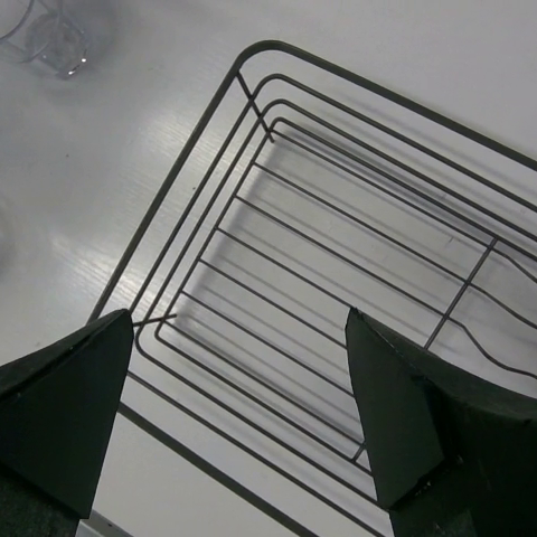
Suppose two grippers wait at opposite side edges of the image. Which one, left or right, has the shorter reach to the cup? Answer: Left.
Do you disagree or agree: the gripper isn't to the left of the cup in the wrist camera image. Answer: Agree.
